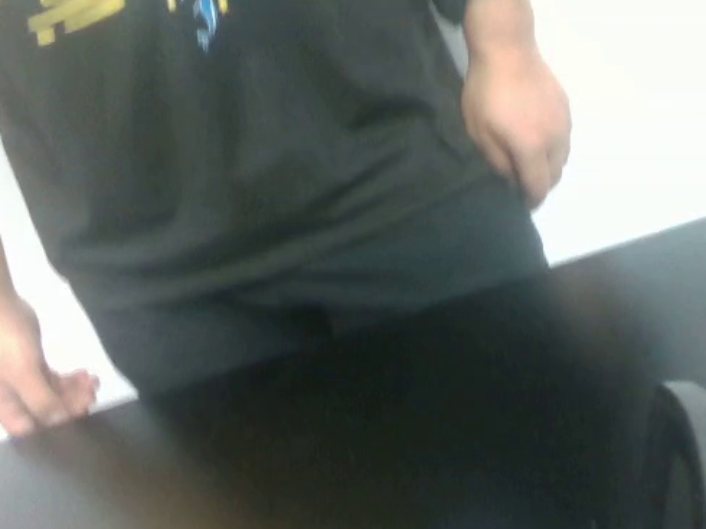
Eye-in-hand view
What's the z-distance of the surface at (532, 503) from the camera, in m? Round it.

0.36

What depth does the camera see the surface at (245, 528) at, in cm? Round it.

42

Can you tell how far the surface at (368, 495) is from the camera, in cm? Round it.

40

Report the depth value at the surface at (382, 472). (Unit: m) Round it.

0.42

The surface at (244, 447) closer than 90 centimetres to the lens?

yes

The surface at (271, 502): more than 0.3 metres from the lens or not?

yes

